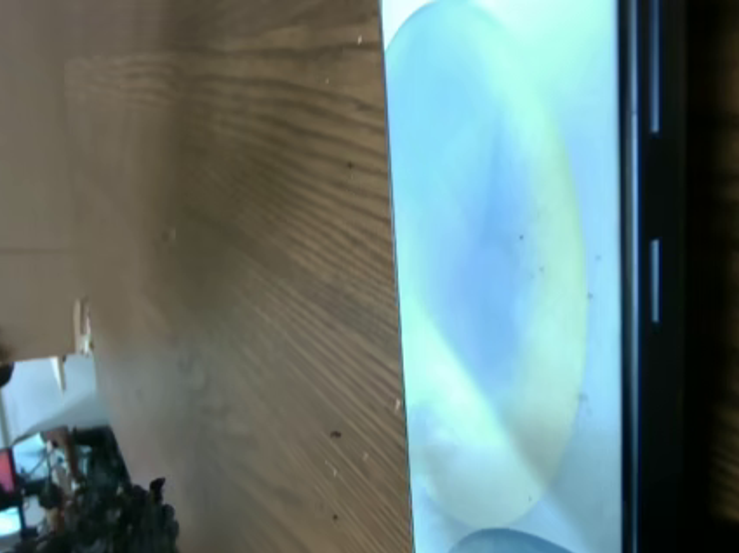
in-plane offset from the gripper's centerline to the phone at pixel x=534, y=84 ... Right: 2 centimetres, up: 7 centimetres
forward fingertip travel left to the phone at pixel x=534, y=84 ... 2 centimetres
